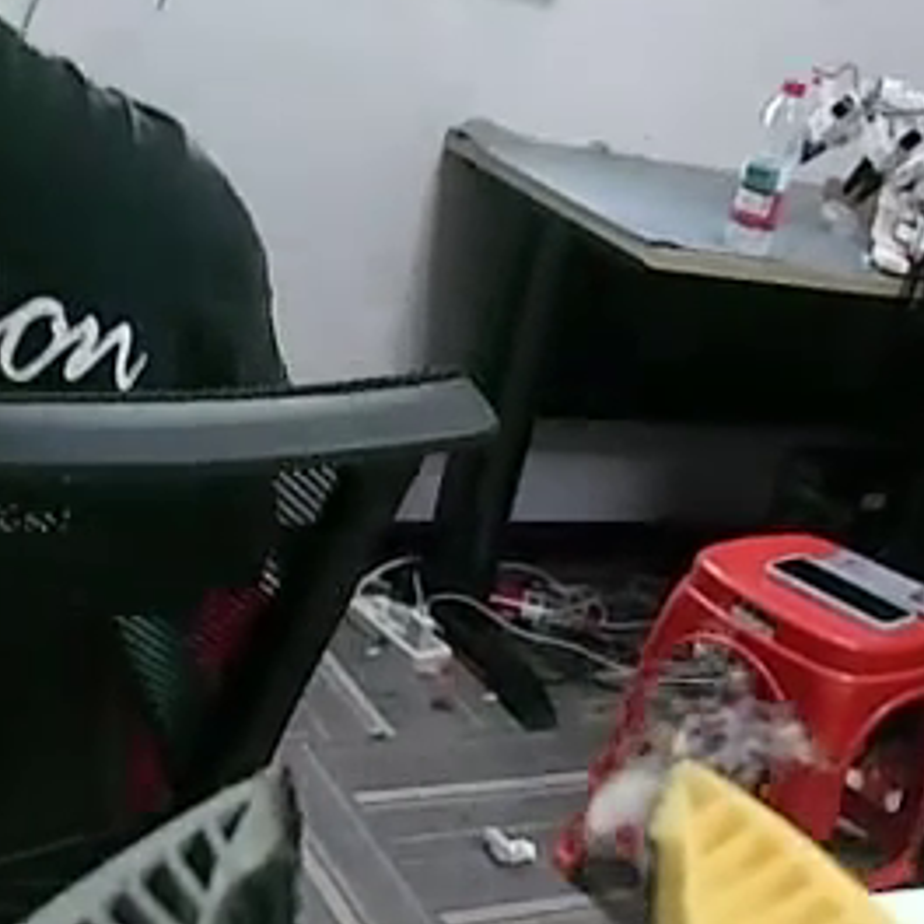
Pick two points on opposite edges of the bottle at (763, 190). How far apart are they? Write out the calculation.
Actual size ~ 21.7 cm
Endpoints: (744, 254), (796, 80)
Size in pixels = sqrt((796 - 744)**2 + (254 - 80)**2) = 182 px
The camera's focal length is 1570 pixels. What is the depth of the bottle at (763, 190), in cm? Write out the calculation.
Distance = focal length * actual size / size in pixels = 1570 * 21.7 / 182 = 187.2 cm
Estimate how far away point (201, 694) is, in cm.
65.7
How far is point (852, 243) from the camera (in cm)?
212.0
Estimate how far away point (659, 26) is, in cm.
228.2
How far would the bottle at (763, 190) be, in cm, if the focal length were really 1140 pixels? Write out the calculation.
Distance = focal length * actual size / size in pixels = 1140 * 21.7 / 182 = 135.9 cm
